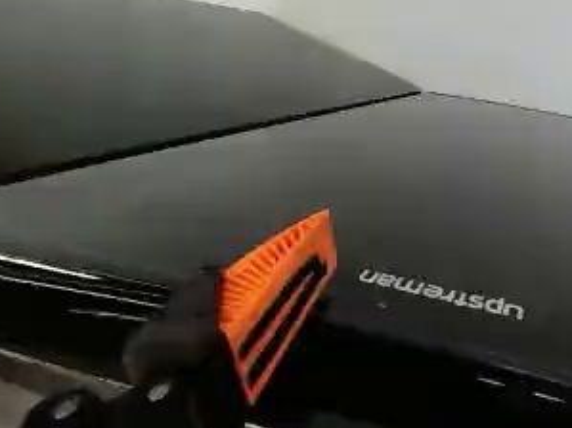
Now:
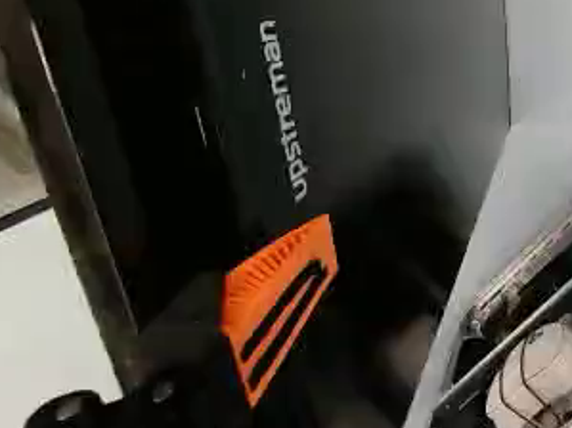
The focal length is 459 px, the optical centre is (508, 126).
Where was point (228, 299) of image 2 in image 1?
on the gripper
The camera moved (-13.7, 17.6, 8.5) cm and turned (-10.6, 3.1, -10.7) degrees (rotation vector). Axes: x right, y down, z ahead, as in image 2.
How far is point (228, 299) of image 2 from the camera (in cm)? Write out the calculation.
In image 1: it moves with the camera, so can't triangulate
Depth ~ 12.7 cm
